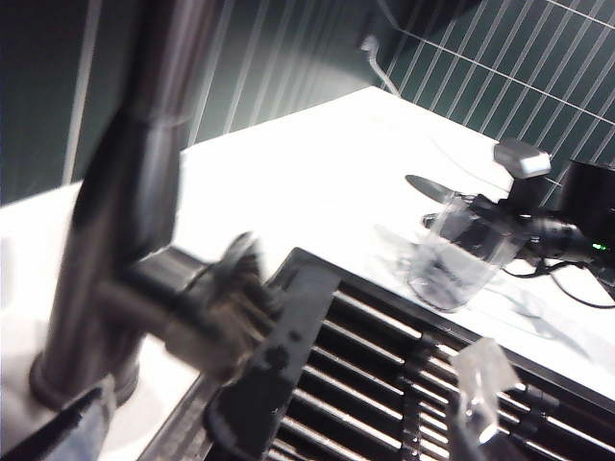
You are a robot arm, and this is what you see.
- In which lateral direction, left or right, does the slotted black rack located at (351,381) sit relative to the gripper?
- Should be right.
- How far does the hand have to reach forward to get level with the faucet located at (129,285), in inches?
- Roughly 2.8 in ahead of the tips.
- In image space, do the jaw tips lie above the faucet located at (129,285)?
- No.
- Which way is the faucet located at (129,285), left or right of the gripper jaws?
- Left.
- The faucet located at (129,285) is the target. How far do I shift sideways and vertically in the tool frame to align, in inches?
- The gripper should go 2.5 in left and 0.8 in down.
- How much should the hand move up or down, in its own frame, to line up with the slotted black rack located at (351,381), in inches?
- It's 9.0 in down in the gripper's frame.
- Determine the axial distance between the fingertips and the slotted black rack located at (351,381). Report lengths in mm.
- 214 mm along the approach axis.
